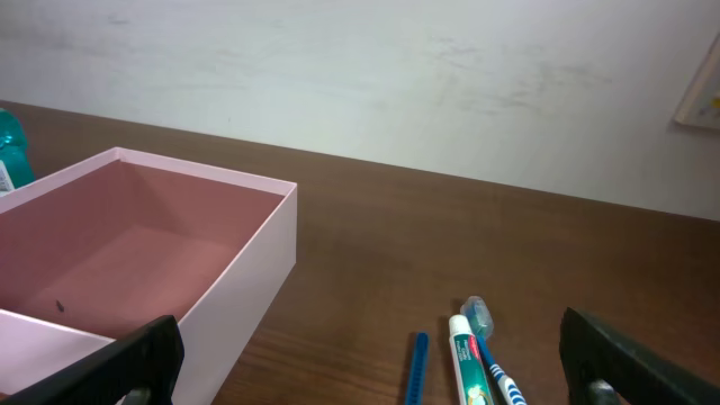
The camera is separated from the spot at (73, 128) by 63 cm.
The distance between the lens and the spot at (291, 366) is 28 cm.
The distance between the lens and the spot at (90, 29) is 61 cm.
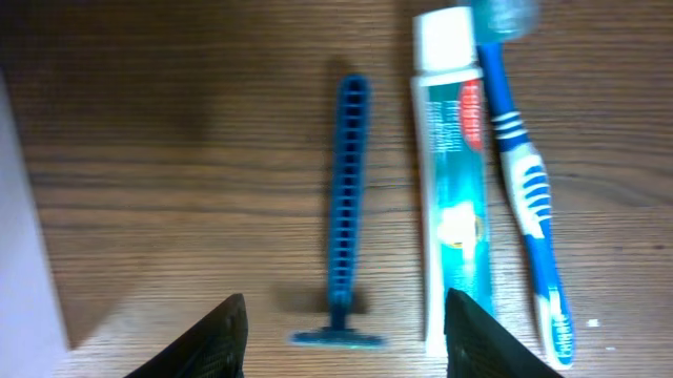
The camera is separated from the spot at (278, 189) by 14 cm.
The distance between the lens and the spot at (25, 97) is 13 cm.
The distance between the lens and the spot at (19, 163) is 14 cm.
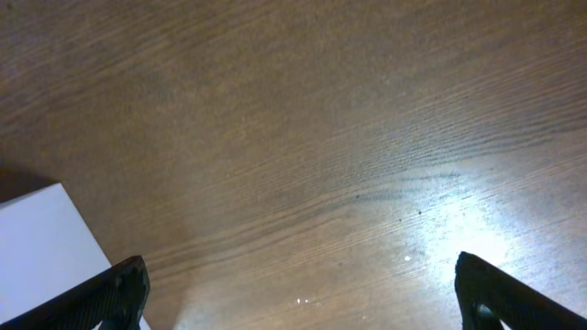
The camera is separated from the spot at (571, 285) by 27 cm.
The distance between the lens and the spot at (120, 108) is 23 cm.
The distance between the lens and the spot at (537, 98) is 23 cm.
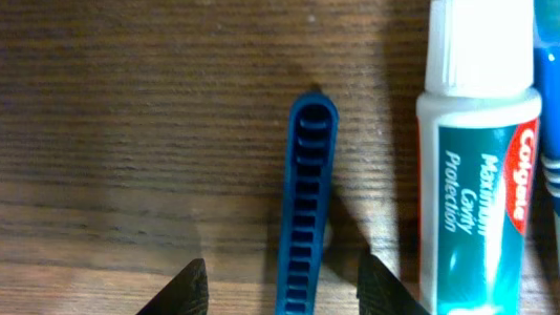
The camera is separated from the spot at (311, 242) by 9 cm.
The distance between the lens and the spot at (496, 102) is 6 cm.
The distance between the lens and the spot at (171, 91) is 8 cm.
